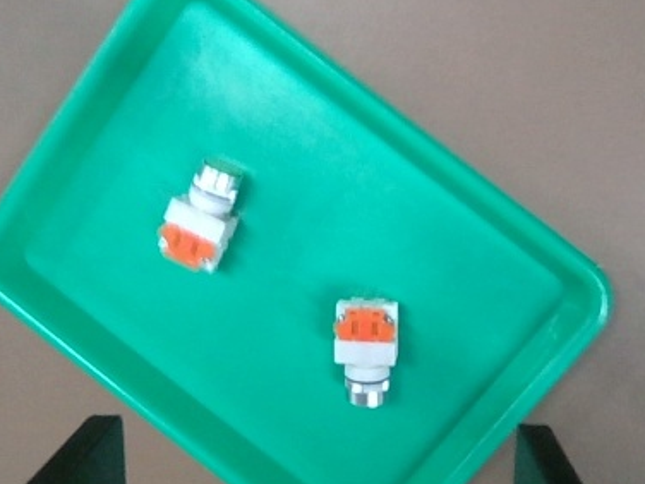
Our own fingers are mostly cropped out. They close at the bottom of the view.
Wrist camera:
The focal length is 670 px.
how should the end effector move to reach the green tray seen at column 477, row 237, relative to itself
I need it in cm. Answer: right by 8.1 cm, up by 2.4 cm, forward by 24.8 cm
